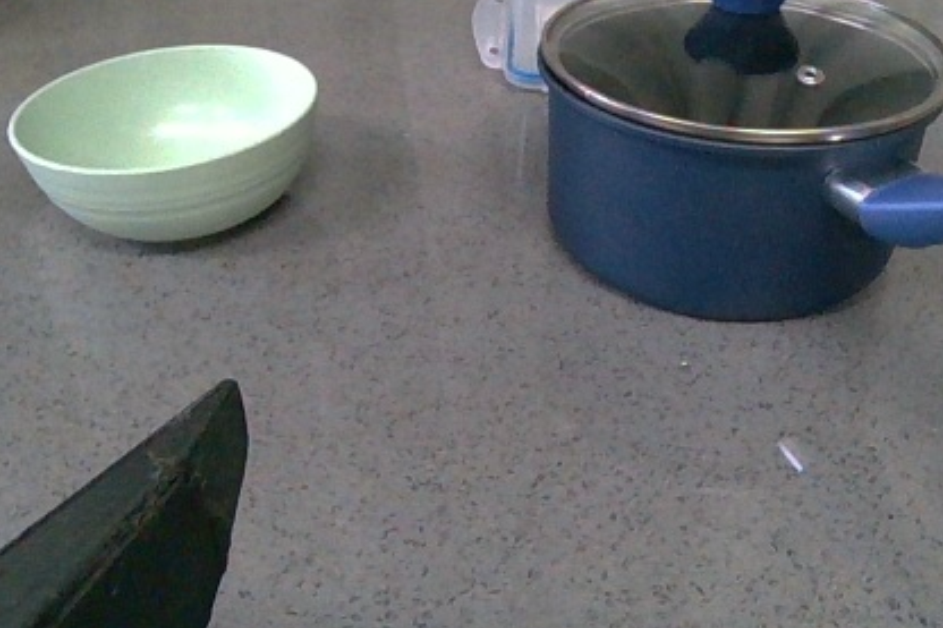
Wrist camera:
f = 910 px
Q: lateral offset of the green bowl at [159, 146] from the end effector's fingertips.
left: 202 millimetres
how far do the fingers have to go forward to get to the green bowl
347 millimetres
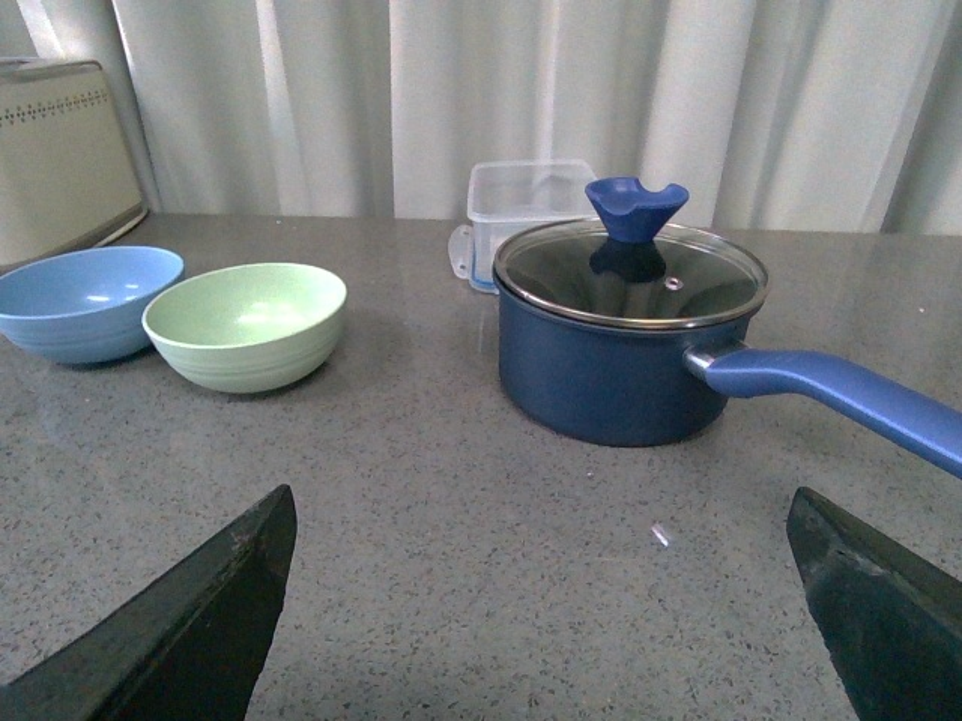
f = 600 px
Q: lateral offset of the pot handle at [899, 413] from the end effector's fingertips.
right: 159 millimetres
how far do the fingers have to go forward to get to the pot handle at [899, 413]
121 millimetres
